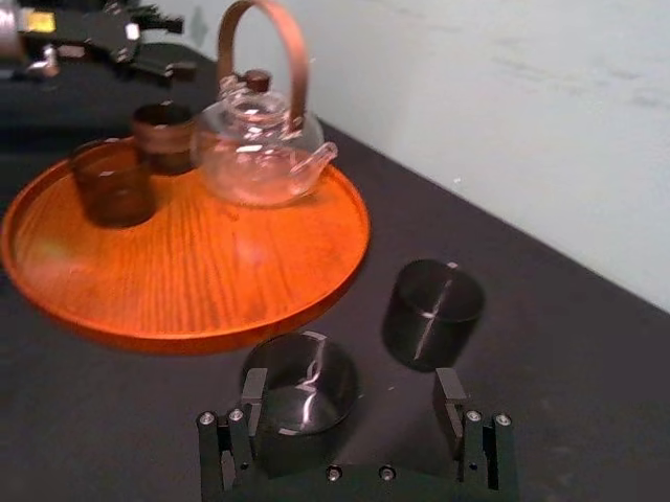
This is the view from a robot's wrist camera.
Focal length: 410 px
> depth of the tray at [209, 271]
(in cm) Return JSON.
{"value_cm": 35.5}
> In terms of depth, which comes first from the camera: the spot at pixel [469, 20] or the spot at pixel [60, 28]? Return JSON.
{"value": "spot at pixel [60, 28]"}
